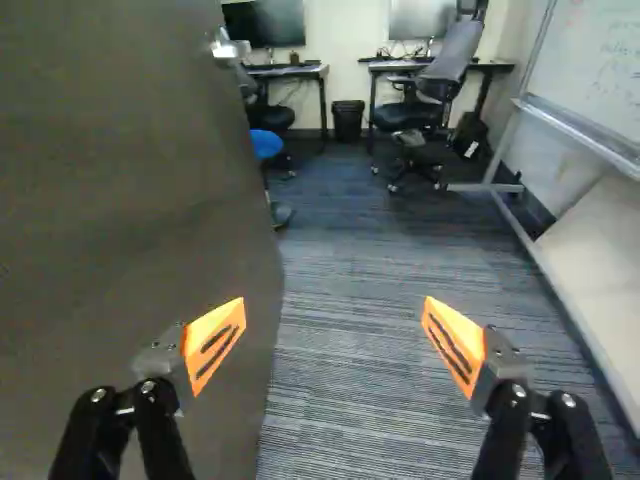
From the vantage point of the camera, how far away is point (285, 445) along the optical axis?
2.624 ft

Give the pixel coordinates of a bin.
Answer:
(347, 120)

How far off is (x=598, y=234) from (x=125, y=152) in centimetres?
162.2

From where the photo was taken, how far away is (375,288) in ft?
4.135

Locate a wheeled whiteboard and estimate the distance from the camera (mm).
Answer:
(591,100), 917 mm

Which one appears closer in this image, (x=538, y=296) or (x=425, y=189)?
(x=538, y=296)

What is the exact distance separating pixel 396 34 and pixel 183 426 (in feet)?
10.207

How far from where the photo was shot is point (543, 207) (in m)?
1.575

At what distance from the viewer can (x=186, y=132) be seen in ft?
1.494

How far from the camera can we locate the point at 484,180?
177.3cm

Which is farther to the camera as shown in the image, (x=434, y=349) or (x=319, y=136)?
(x=319, y=136)

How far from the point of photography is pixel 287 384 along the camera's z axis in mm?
941

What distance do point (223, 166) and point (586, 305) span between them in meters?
1.523

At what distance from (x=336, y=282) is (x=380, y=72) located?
232.8cm

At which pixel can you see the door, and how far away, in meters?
(120, 200), 0.309 meters

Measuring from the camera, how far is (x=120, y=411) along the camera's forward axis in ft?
0.329

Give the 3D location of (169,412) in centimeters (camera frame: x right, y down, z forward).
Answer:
(-6.5, 6.6, 9.5)

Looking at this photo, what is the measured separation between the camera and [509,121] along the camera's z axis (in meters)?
1.483

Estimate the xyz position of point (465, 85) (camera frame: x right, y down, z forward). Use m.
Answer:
(1.455, -1.750, 2.486)
